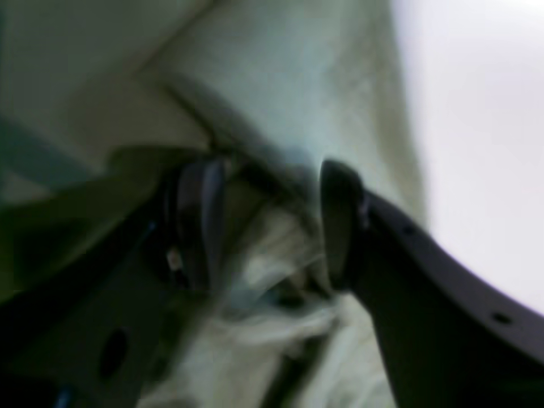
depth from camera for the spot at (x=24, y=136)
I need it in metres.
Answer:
0.097 m
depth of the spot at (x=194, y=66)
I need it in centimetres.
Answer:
10.9 cm
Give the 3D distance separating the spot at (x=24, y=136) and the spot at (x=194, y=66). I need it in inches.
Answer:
2.3 in
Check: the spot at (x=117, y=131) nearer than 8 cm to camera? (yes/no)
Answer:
no
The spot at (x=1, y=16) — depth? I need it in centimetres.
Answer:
8.6 cm
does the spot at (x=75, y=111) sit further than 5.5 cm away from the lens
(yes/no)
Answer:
yes
